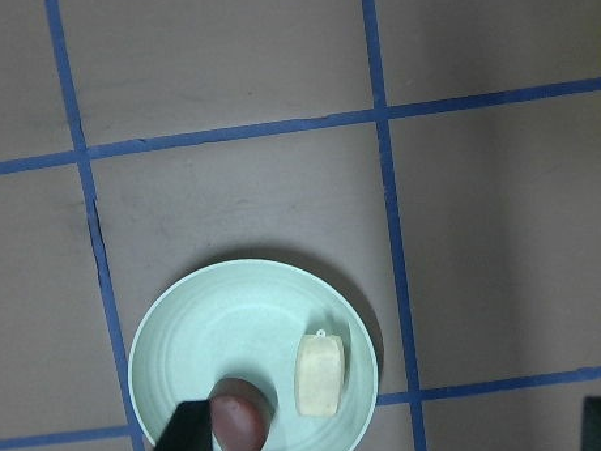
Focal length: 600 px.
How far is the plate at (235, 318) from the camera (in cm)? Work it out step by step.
Physical span ≈ 19.7 cm
Edges: (155, 303), (354, 445)
Apparent span = √((354 - 155)² + (445 - 303)²) = 244 px
Depth = focal length · physical span / apparent span = 600 · 19.7 / 244 = 48.4 cm
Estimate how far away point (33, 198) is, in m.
0.489
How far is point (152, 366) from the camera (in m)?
0.497
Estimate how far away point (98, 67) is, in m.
0.474
